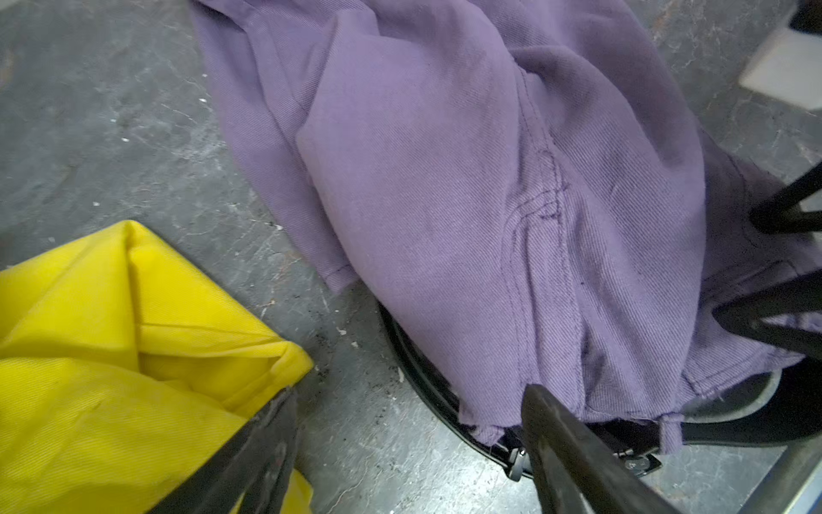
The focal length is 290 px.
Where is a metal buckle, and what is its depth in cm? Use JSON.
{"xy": [519, 463], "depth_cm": 16.4}
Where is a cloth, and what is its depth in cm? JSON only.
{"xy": [444, 178], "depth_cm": 16.0}
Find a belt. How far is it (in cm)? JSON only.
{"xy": [418, 379], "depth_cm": 18.7}
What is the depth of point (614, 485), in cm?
5.4
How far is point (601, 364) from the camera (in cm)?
15.1
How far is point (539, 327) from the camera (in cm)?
14.6
